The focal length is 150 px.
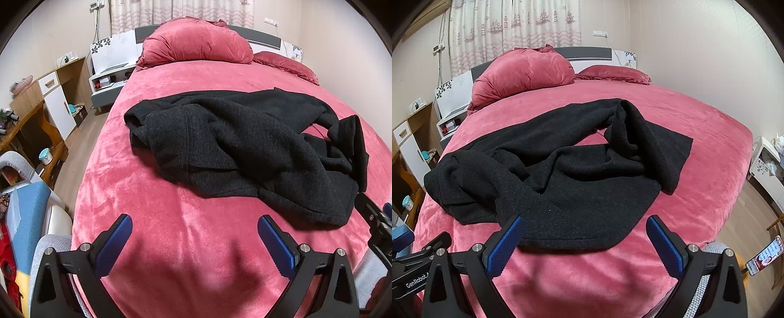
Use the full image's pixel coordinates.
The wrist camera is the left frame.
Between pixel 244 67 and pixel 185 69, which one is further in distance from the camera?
pixel 244 67

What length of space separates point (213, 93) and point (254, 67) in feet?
2.500

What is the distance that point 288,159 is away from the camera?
162mm

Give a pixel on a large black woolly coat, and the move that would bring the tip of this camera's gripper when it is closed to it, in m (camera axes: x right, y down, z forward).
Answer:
[245, 146], offset (0.060, -0.064, 0.043)

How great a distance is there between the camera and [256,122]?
165 millimetres

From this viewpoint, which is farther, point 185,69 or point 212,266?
point 185,69

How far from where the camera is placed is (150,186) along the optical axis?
21.7cm

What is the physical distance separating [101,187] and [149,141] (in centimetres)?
12.1

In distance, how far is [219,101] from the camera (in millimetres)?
189

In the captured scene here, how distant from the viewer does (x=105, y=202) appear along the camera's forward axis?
0.648ft

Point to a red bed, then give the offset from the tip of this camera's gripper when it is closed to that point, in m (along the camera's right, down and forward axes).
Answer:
(171, 219), offset (-0.030, 0.028, 0.053)

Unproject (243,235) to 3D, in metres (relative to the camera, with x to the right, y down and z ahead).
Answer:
(0.060, 0.080, 0.168)

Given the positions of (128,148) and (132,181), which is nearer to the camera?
(132,181)

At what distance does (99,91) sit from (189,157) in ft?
5.443

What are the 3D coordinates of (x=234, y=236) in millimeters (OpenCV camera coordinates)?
(48, 80, 168)

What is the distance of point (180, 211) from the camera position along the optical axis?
0.632 feet

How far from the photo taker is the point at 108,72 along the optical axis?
3.718 feet

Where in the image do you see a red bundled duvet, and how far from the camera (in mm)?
[196,41], 733 mm

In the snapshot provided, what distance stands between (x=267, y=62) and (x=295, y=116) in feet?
4.088

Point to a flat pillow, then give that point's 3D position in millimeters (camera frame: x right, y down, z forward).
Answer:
(286, 64), at (851, -985, 948)

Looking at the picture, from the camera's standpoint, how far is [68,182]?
2.563 feet
